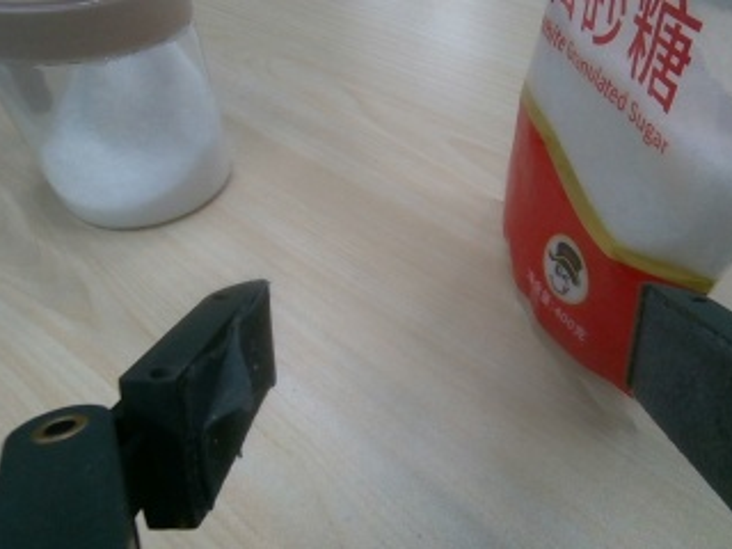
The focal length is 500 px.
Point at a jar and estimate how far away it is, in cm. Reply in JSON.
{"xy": [92, 67], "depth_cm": 17.1}
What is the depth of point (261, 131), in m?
0.28
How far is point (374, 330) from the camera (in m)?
0.19
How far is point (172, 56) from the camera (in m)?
0.19
